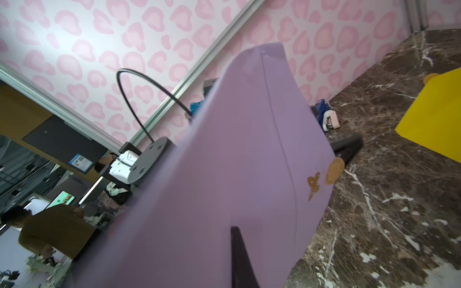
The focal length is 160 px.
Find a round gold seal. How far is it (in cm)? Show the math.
Position in the image: (334, 172)
Edge pixels: (328, 184), (341, 158)
Size in pixels = √((341 - 328)² + (184 - 158)²) = 29 px
Actual size ≈ 2.6 cm
Depth = focal length · actual size / size in pixels = 160 · 2.6 / 29 = 14.3 cm
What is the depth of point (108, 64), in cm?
53.0
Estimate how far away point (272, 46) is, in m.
0.09
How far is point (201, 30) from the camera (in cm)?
50.1
